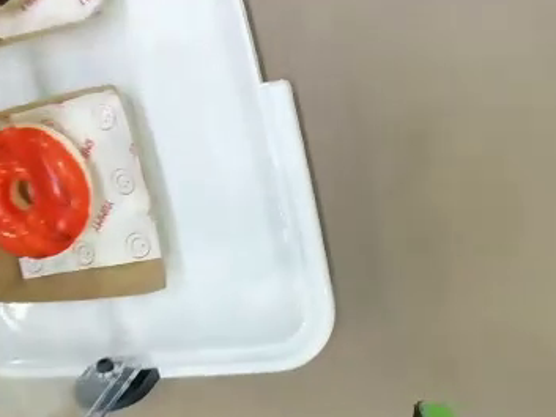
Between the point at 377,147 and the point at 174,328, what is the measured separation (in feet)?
0.578

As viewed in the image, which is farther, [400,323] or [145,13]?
[400,323]

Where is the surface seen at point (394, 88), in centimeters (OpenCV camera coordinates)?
(6.8, -6.9, 32.2)

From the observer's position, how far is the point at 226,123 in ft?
1.092

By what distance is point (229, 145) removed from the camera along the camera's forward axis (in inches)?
13.25

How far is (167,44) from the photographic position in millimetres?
325

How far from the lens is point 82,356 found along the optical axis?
0.388 meters

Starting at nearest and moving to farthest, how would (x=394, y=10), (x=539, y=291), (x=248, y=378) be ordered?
1. (x=394, y=10)
2. (x=539, y=291)
3. (x=248, y=378)

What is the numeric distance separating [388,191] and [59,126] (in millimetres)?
210

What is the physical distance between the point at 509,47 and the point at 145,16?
0.698 ft

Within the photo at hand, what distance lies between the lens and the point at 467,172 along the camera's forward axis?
0.330 metres

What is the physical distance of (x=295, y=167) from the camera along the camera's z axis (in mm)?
317

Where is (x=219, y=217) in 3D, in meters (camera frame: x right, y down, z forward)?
(-0.035, 0.006, 0.349)

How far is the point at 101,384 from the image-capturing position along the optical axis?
353mm

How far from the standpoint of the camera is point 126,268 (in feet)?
1.197

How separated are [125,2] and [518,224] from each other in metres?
0.273

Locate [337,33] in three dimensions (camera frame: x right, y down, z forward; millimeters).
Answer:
(36, -100, 318)

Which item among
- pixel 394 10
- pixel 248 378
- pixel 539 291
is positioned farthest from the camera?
pixel 248 378

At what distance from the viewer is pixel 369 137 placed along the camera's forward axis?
13.10 inches

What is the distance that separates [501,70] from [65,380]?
0.394 m

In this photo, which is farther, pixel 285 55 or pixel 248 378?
pixel 248 378

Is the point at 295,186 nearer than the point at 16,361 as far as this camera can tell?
Yes

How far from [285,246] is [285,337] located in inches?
2.34
